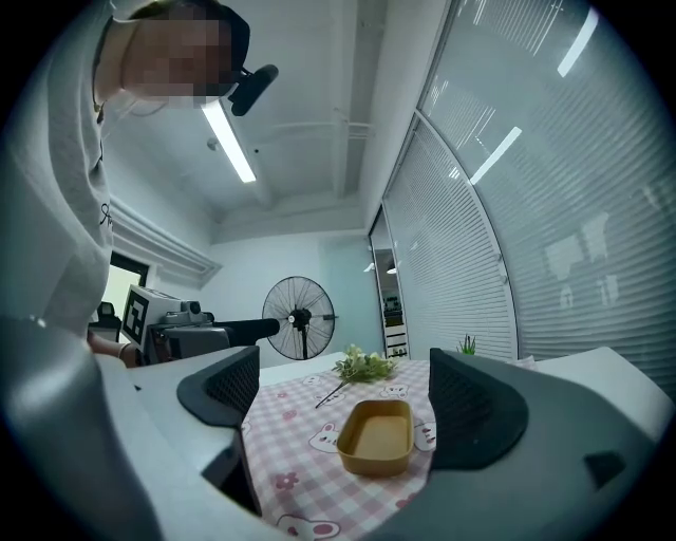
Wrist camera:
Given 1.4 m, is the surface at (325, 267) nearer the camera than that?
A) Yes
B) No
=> B)
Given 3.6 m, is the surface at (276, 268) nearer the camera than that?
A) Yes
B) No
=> A)
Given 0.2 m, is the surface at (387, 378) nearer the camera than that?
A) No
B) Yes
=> A)
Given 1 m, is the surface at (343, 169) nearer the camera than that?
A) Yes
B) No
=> B)
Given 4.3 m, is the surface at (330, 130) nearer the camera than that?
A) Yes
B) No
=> A)
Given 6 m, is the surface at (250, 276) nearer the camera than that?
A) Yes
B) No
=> A)
